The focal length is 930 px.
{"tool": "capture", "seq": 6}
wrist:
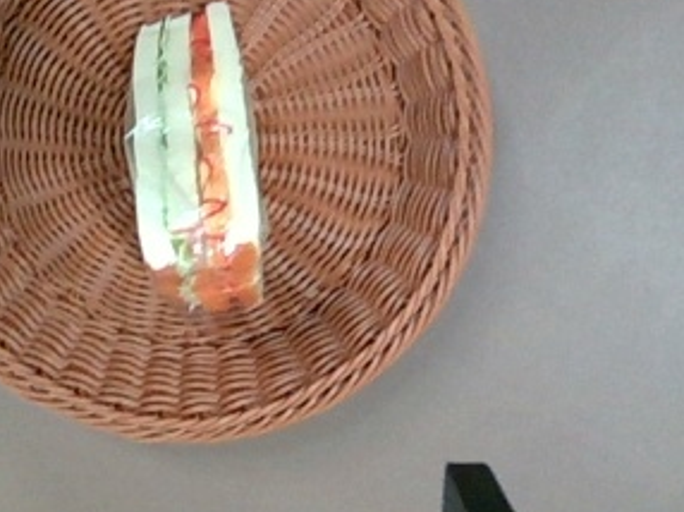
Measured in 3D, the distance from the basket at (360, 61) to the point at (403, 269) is 11 cm.
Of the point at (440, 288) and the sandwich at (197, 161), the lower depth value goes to the sandwich at (197, 161).
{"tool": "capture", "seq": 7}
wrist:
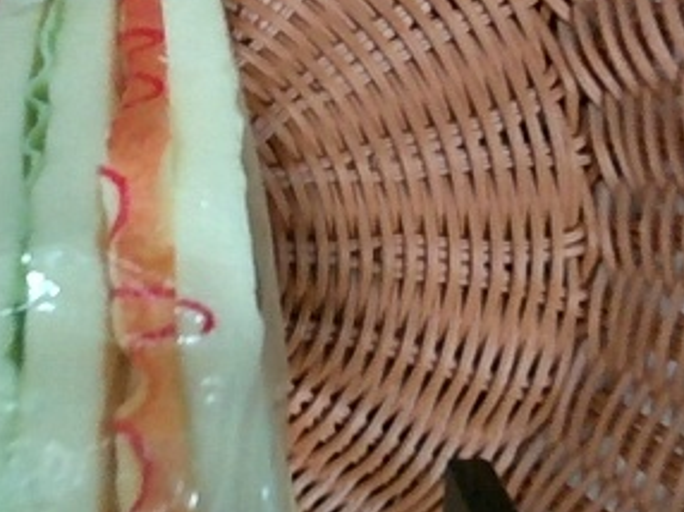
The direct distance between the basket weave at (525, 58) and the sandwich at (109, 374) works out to 12 cm.
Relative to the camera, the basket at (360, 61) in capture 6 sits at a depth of 46 cm.
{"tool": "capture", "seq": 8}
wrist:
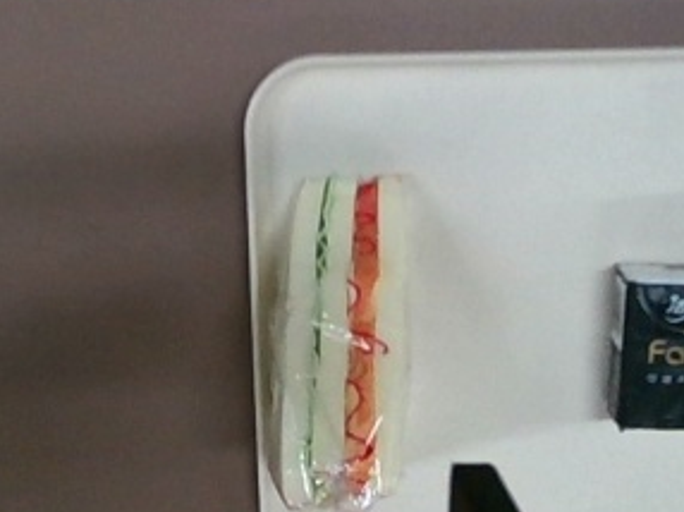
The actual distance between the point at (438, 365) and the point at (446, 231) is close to 7 cm.
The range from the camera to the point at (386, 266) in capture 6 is 47 cm.
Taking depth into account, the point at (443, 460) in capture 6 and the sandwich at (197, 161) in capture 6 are 23 cm apart.
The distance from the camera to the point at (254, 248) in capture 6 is 37 cm.
